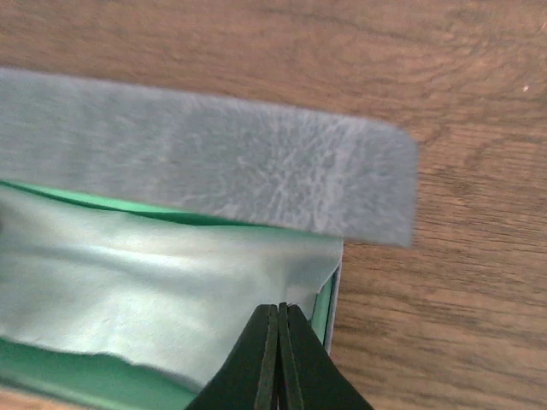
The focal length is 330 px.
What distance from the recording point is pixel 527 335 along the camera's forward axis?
113mm

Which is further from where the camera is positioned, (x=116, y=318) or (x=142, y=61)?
(x=142, y=61)

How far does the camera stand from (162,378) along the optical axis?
0.117 meters

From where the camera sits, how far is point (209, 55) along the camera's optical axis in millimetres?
139

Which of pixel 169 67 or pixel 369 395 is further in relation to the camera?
pixel 169 67

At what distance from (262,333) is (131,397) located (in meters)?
0.072

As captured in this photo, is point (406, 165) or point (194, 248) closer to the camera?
point (406, 165)

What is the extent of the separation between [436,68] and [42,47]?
168 millimetres

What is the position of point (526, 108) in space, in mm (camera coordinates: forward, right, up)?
(125, 97, 37)

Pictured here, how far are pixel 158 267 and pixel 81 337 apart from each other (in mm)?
38

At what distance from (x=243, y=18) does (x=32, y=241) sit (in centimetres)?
12.3

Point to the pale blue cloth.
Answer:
(155, 283)

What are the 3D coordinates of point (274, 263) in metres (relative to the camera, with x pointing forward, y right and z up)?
(0.119, 0.001, -0.021)

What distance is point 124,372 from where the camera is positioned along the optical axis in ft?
0.387

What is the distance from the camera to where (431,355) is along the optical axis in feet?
0.374

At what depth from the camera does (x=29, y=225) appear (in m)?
0.124

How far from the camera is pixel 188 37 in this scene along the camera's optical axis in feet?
0.463

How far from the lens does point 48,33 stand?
14.6 cm
